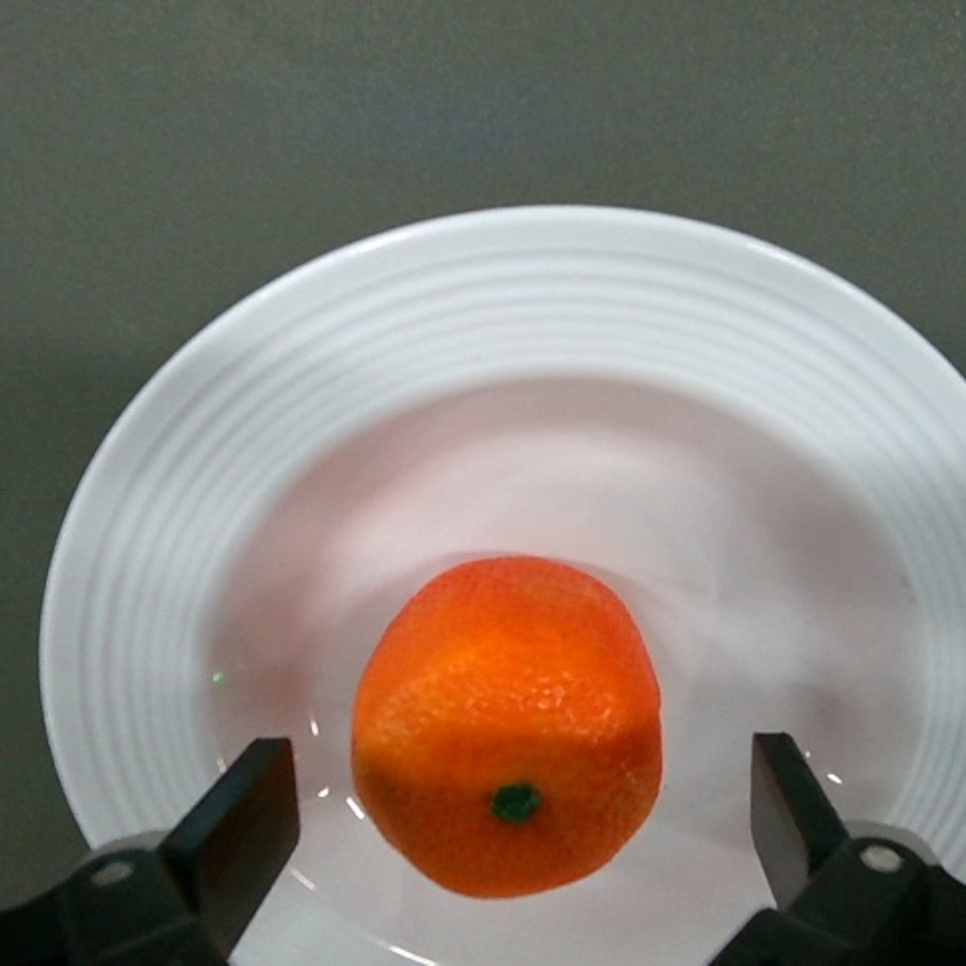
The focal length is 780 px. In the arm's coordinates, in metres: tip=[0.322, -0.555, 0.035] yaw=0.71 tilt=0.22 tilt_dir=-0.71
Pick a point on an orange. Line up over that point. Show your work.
Orange: at (510, 749)
Spot straight below the gripper: (526, 786)
Gap right in the image ≈ -0.002 m
Gap up in the image ≈ 0.024 m
Image right, in the arm's axes = (cos(yaw), sin(yaw)) = (cos(0.71), sin(0.71)) = (0.758, 0.652)
Image up, in the arm's axes = (-sin(yaw), cos(yaw)) = (-0.652, 0.758)
Move = gap right × image right + gap up × image up = -0.002 × (0.758, 0.652) + 0.024 × (-0.652, 0.758) = (-0.017, 0.017) m
New position = tip + move = (0.322, -0.555) + (-0.017, 0.017) = (0.305, -0.538) m
Length of the move = √((-0.017)² + 0.017²) = 0.024 m
Lined up before moving (within 0.02 m)? 0.024 ≥ 0.02, so no
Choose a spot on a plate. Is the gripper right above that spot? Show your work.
Plate: at (642, 397)
Spot straight below the gripper: (526, 786)
Gap right in the image ≈ 0.027 m
Gap up in the image ≈ 0.079 m
Image right, in the arm's axes = (cos(yaw), sin(yaw)) = (cos(0.71), sin(0.71)) = (0.758, 0.652)
Image up, in the arm's axes = (-sin(yaw), cos(yaw)) = (-0.652, 0.758)
Move = gap right × image right + gap up × image up = 0.027 × (0.758, 0.652) + 0.079 × (-0.652, 0.758) = (-0.031, 0.077) m
New position = tip + move = (0.322, -0.555) + (-0.031, 0.077) = (0.291, -0.478) m
Length of the move = √((-0.031)² + 0.077²) = 0.083 m
Lined up (within 0.02 m)? 0.083 ≥ 0.02, so no
